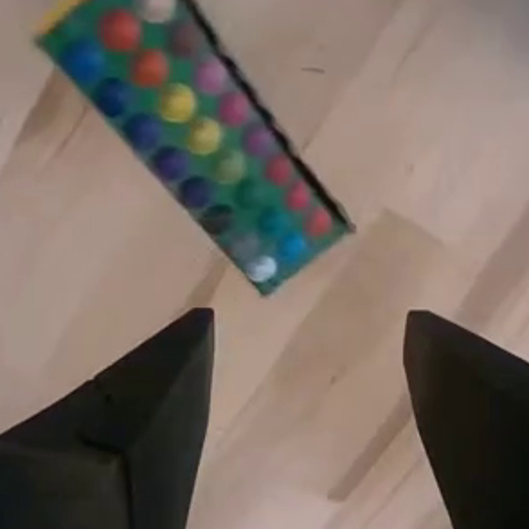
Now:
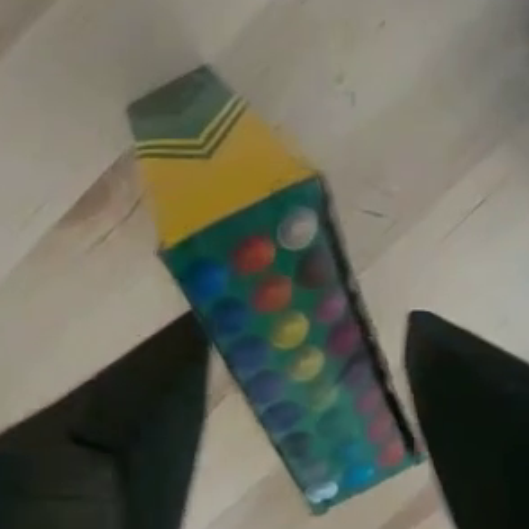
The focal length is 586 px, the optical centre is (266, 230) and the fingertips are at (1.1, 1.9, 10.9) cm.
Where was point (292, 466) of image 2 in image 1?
[223, 243]
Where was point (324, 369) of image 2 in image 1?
[224, 141]
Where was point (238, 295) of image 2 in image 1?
[117, 74]
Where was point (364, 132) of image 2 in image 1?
out of view
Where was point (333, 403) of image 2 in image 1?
[243, 174]
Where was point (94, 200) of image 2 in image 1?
[47, 109]
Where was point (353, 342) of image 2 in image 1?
[246, 113]
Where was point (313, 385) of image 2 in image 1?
[218, 158]
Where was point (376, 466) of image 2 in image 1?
[307, 237]
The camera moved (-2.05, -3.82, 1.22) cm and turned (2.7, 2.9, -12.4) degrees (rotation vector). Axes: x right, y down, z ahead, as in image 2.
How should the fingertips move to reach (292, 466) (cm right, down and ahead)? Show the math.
Match in image 1: (223, 243)
Lens distortion: small
Without the rotation = (223, 243) rotated by (-2.7, -2.9, 12.4) degrees = (188, 258)
Disparity in y = 258 - 466 = -208 px
Pixels from centre = 258 - 230 = 28 px
Depth = (focal length · move down - pixels from centre · move ahead) / disparity = (586 · (-3.82) - 28 · 1.22) / (-208) = (-2238.52 - 34.16) / (-208) = -2272.68 / (-208) = 10.9 cm
Right of the camera = (x - centre x) · depth / focal length = (292 - 266) · 10.9 / 586 = 0.5 cm
Down from the camera = (y - centre y) · depth / focal length = (466 - 230) · 10.9 / 586 = 4.4 cm
From the fingertips = (right, down, depth) - fingertips = (0.5, 4.4, 10.9) - (1.1, 1.9, 10.9) = (-0.6, 2.5, 0.0) cm
Would the fingertips close on that exact spot? no
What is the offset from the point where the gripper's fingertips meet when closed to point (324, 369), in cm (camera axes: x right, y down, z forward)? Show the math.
Match in image 1: (224, 141)
Lens distortion: small
Without the rotation = (224, 141) rotated by (-2.7, -2.9, 12.4) degrees = (212, 158)
Disparity in y = 158 - 369 = -211 px
Pixels from centre = 158 - 230 = -72 px
Depth = (focal length · move down - pixels from centre · move ahead) / disparity = (586 · (-3.82) - (-72) · 1.22) / (-211) = (-2238.52 - (-87.84)) / (-211) = -2150.68 / (-211) = 10.2 cm
Right of the camera = (x - centre x) · depth / focal length = (324 - 266) · 10.2 / 586 = 1.0 cm
Down from the camera = (y - centre y) · depth / focal length = (369 - 230) · 10.2 / 586 = 2.4 cm
From the fingertips = (right, down, depth) - fingertips = (1.0, 2.4, 10.2) - (1.1, 1.9, 10.9) = (-0.1, 0.5, -0.7) cm
Would the fingertips close on that exact spot? yes
